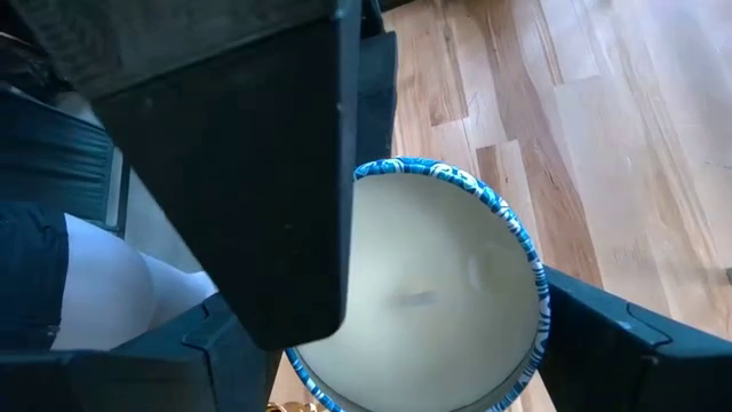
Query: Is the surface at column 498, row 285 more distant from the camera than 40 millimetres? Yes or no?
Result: yes
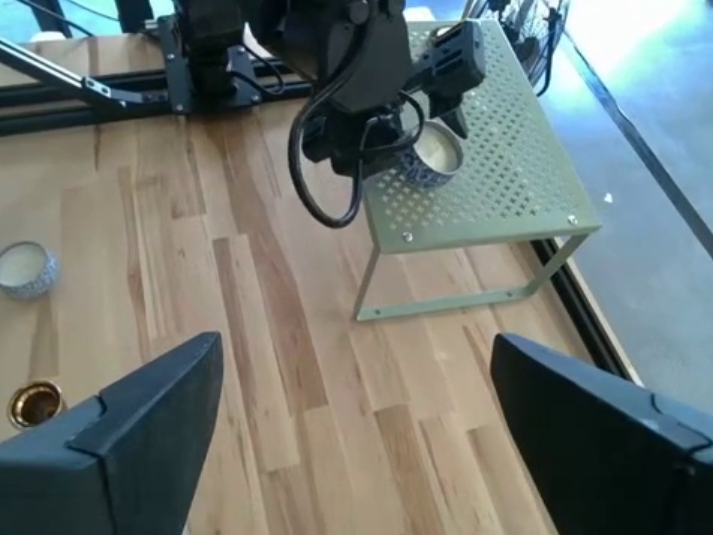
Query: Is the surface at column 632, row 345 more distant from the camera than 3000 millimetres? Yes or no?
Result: no
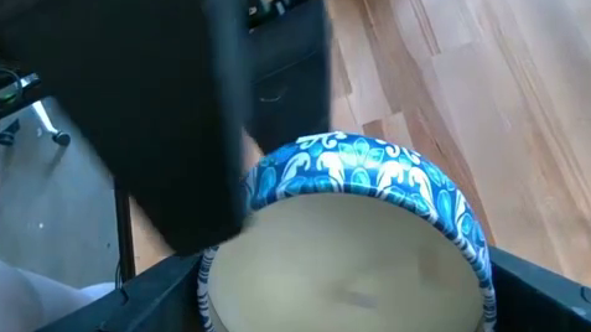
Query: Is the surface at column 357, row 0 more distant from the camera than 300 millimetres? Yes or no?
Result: yes
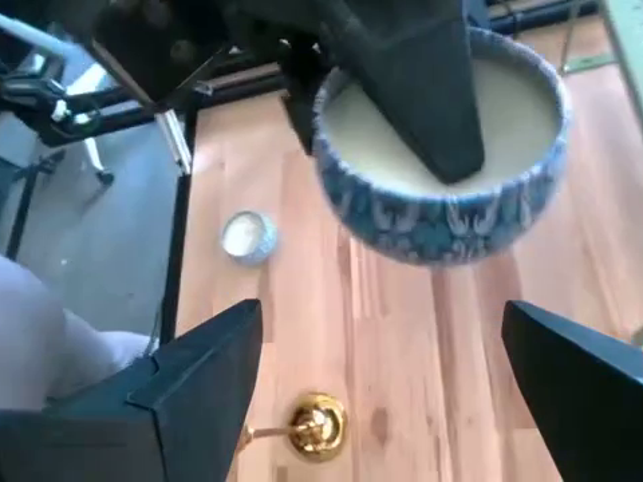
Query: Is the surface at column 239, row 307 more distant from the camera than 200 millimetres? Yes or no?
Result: no
